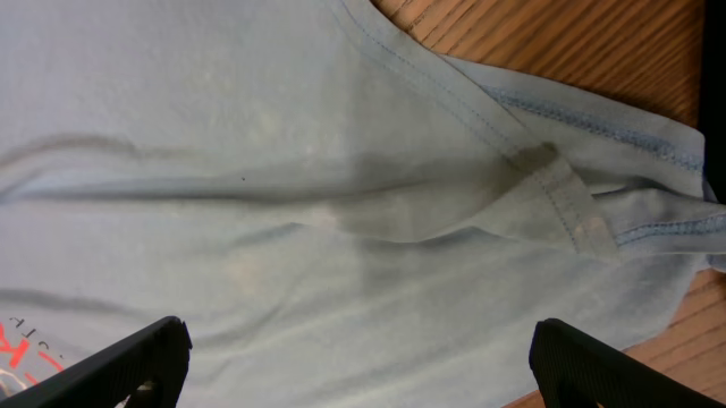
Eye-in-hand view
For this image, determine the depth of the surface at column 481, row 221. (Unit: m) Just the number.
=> 0.177
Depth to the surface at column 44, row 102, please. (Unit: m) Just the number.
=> 0.222
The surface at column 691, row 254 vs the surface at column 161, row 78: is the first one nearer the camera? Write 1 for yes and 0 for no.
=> 1
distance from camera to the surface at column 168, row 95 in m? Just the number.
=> 0.199
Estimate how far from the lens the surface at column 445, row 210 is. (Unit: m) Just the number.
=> 0.182
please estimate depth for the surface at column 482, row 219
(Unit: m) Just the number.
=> 0.176
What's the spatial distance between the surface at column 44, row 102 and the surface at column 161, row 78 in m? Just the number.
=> 0.089
